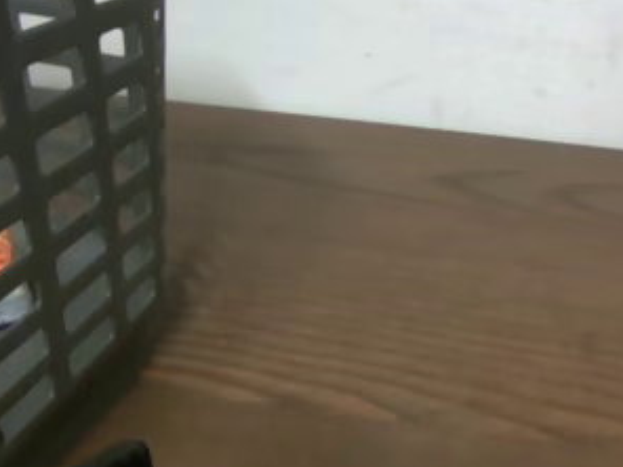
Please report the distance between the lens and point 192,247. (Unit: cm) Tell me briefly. Close to 45.0 centimeters.
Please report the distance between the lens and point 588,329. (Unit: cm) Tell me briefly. Close to 36.5 centimeters.
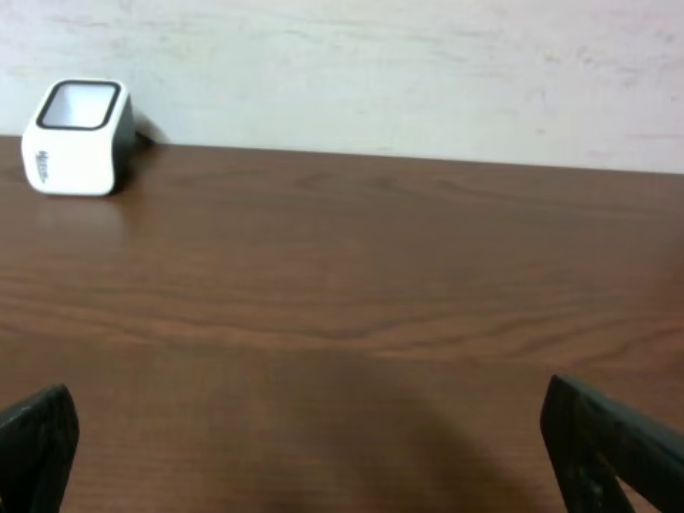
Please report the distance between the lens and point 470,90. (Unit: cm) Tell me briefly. Close to 54.6 centimeters.
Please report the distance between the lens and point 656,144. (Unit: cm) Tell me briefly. Close to 59.2 centimeters.
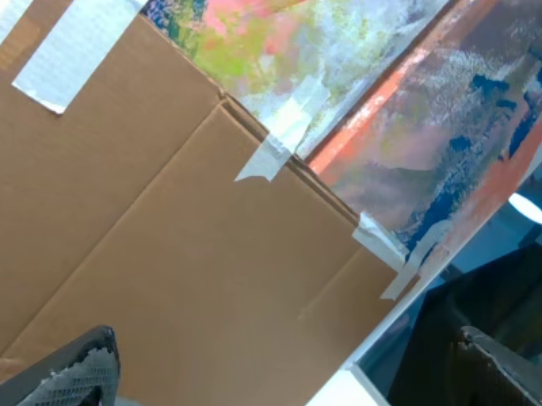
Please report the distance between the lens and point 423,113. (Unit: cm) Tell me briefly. Close to 65.9 centimeters.
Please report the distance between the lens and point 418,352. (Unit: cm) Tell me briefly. Close to 93.0 centimeters.
